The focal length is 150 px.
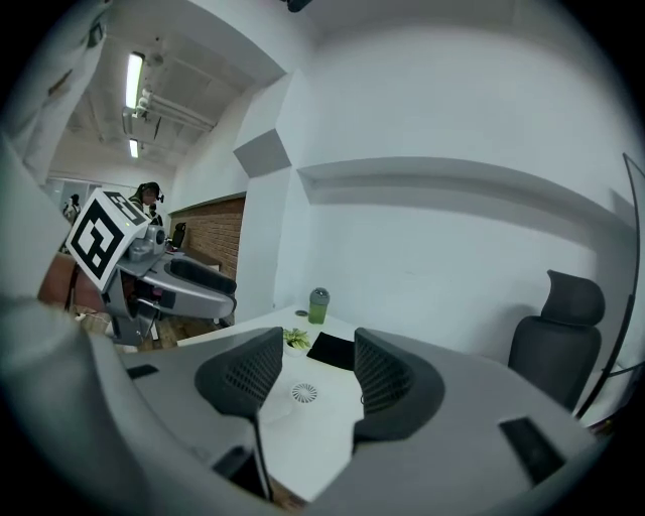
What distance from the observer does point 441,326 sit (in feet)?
1.695

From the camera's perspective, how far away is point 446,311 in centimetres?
51.1

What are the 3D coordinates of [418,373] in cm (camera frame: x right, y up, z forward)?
(3.7, -4.6, 4.4)

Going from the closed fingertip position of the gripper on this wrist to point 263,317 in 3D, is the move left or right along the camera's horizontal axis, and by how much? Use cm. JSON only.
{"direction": "left", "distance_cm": 24.5}

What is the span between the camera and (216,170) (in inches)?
53.86

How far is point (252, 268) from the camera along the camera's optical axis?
2.737ft

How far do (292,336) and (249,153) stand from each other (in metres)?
0.938

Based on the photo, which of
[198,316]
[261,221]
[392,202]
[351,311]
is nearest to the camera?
[198,316]

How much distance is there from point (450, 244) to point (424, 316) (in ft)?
1.065

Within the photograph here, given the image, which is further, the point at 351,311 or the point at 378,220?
the point at 351,311

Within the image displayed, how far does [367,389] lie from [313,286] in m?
0.774

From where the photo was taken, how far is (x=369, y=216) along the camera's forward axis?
0.688m

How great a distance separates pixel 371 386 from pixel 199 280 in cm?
23.3

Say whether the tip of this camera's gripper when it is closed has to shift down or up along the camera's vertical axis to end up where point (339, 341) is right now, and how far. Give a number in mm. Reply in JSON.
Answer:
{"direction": "down", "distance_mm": 263}

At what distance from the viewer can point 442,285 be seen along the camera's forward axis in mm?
528

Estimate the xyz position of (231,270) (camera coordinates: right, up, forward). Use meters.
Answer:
(-0.888, -0.155, 1.343)

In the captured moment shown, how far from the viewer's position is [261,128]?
0.613 meters

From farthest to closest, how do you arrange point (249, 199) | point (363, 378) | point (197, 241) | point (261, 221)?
point (197, 241) > point (249, 199) > point (261, 221) > point (363, 378)

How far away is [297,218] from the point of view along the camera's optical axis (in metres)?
0.793

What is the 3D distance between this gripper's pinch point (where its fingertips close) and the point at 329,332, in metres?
0.541

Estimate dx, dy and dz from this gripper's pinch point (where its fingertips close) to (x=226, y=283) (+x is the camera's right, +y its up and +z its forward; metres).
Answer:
(-0.128, 0.012, 0.084)

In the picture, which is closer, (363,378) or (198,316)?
(363,378)

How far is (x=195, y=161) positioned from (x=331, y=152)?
2987mm

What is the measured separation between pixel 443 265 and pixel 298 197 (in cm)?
75.6

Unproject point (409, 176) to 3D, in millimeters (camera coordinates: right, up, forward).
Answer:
(391, 351, 588)

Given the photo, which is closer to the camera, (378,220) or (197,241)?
(378,220)

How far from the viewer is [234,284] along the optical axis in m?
0.197
